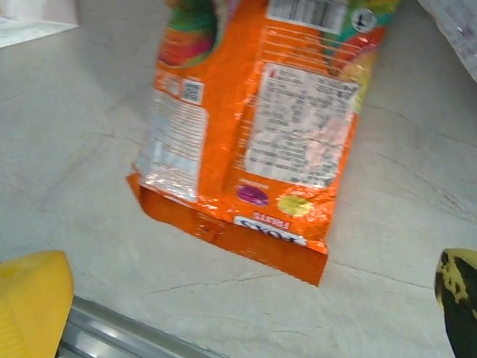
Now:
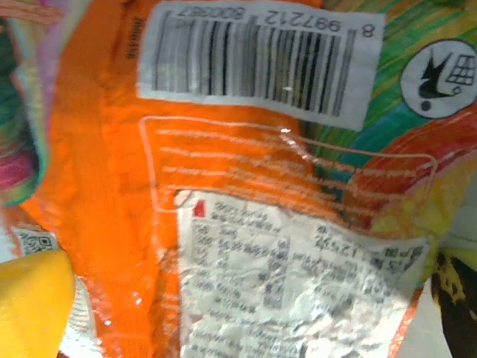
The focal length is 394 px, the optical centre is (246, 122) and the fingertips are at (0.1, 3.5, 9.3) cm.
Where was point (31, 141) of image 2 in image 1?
[215, 34]
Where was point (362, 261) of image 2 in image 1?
[334, 95]
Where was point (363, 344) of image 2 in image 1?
[332, 144]
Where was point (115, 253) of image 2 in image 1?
[231, 93]
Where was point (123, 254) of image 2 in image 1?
[234, 94]
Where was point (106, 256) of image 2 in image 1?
[226, 94]
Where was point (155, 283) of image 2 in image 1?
[241, 116]
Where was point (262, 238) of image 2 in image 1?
[295, 88]
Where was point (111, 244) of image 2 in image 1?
[231, 88]
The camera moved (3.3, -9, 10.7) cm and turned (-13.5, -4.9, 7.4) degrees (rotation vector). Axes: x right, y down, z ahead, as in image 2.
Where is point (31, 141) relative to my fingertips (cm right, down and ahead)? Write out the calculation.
Match in image 1: (215, 34)
Lens distortion: small
Without the rotation = (215, 34) rotated by (13.5, 4.9, -7.4) degrees = (229, -67)
Parallax in y = -67 - 141 = -208 px
Pixels from centre = -67 - 122 = -189 px
Depth = (focal length × move down - pixels from centre × move ahead) / parallax = (394 × (-9) - (-189) × 10.7) / (-208) = (-3546 - (-2022.3)) / (-208) = -1523.7 / (-208) = 7.3 cm
Right of the camera = (x - centre x) × depth / focal length = (31 - 246) × 7.3 / 394 = -4.0 cm
Down from the camera = (y - centre y) × depth / focal length = (141 - 122) × 7.3 / 394 = 0.4 cm
Offset = (right, down, depth) - fingertips = (-4.0, 0.4, 7.3) - (0.1, 3.5, 9.3) = (-4.1, -3.1, -2.0) cm
Between the fingers? no
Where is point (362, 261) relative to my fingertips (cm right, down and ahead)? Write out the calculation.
Match in image 1: (334, 95)
Lens distortion: small
Without the rotation = (334, 95) rotated by (13.5, 4.9, -7.4) degrees = (365, -18)
Parallax in y = -18 - 261 = -279 px
Pixels from centre = -18 - 122 = -140 px
Depth = (focal length × move down - pixels from centre × move ahead) / parallax = (394 × (-9) - (-140) × 10.7) / (-279) = (-3546 - (-1498)) / (-279) = -2048 / (-279) = 7.3 cm
Right of the camera = (x - centre x) × depth / focal length = (362 - 246) × 7.3 / 394 = 2.1 cm
Down from the camera = (y - centre y) × depth / focal length = (261 - 122) × 7.3 / 394 = 2.6 cm
Offset = (right, down, depth) - fingertips = (2.1, 2.6, 7.3) - (0.1, 3.5, 9.3) = (2.0, -0.9, -2.0) cm
Between the fingers? maybe
